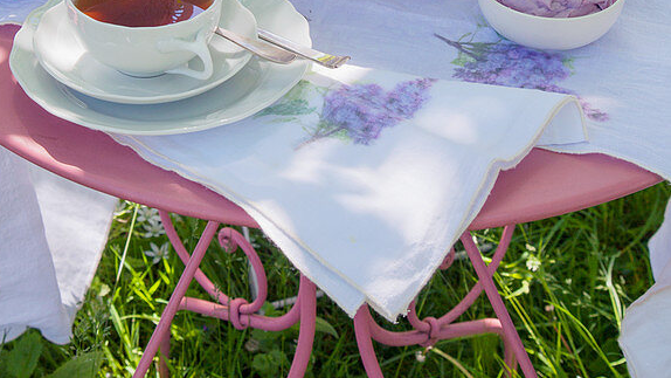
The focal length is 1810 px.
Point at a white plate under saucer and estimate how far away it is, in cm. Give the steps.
Pixel: (184, 111)
Edge pixels: (29, 98), (310, 43)
Size in the image = √((310 − 29)² + (98 − 43)²) = 286 px
True size ≈ 18.2 cm
Depth = focal length × true size / size in the image = 1810 × 18.2 / 286 = 115.2 cm
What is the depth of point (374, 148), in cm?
113.6
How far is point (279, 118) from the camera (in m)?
1.157
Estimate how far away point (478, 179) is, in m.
1.100
